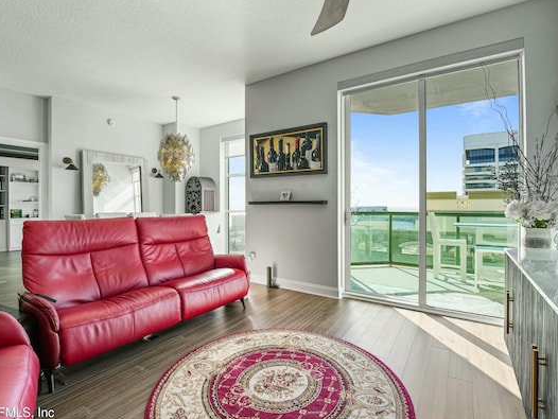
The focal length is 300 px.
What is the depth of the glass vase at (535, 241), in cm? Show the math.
Edge pixels: (535, 227), (535, 260)
Actual span ≈ 21.4 cm
Span in the image = 260 - 227 = 33 px
Distance = focal length * actual span / span in the image = 300 * 21.4 / 33 = 194.5 cm
